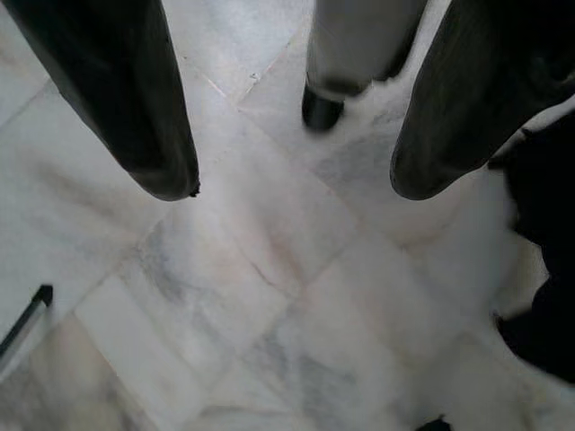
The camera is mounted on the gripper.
the spot at pixel (99, 323) depth from viewpoint (centimeters) ... 65.6
depth to the spot at pixel (24, 72) (centimeters) ... 62.9
depth to the spot at pixel (265, 267) (centimeters) ... 64.3
Euclidean the spot at pixel (24, 72)–the spot at pixel (249, 294) (centimeters) ... 55.7
the spot at pixel (298, 250) range from camera (centimeters) ... 63.9
depth to the spot at pixel (249, 294) (centimeters) ... 64.7
the spot at pixel (40, 210) camera distance (centimeters) ... 64.7
